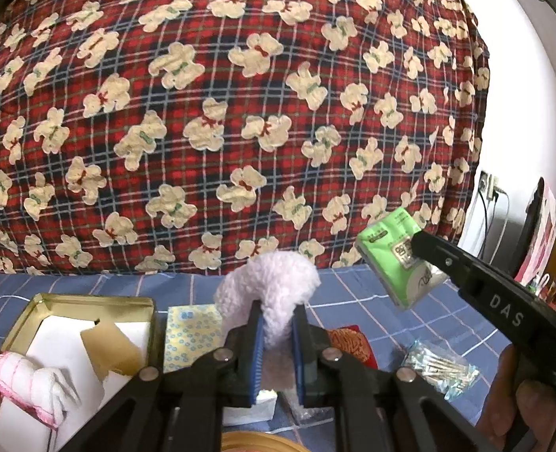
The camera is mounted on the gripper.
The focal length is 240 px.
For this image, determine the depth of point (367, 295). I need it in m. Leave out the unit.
0.396
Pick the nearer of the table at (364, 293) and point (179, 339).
point (179, 339)
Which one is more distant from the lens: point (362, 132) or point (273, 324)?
point (362, 132)
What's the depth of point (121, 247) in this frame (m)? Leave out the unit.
0.330
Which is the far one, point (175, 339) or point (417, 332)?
point (417, 332)
